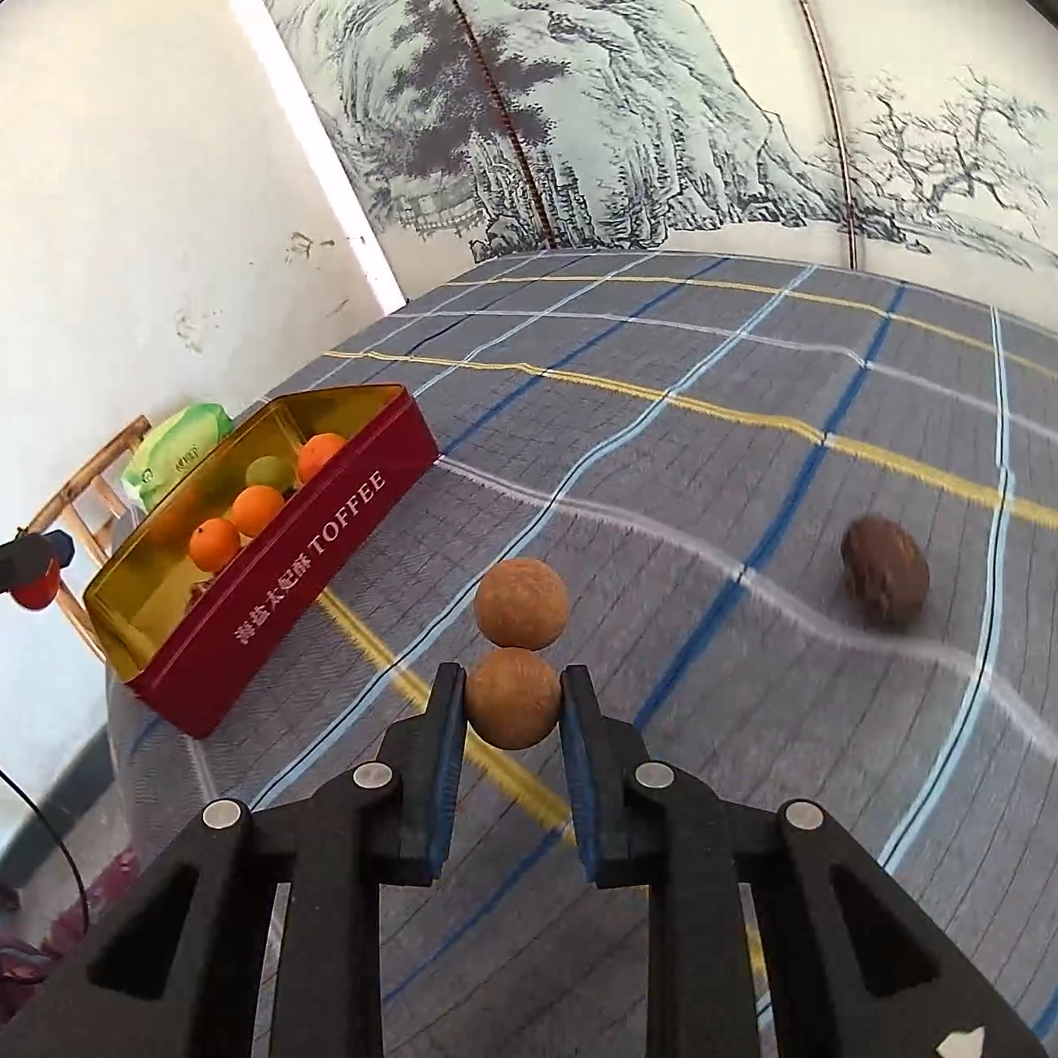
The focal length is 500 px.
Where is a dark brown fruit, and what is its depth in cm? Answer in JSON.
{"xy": [885, 571], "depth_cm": 13.7}
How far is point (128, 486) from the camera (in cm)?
42.3
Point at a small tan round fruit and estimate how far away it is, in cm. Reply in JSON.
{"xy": [514, 697], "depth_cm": 10.6}
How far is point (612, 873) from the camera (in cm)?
6.3
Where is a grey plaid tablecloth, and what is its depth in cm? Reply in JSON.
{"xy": [761, 422], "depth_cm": 24.7}
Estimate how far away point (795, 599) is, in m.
0.170
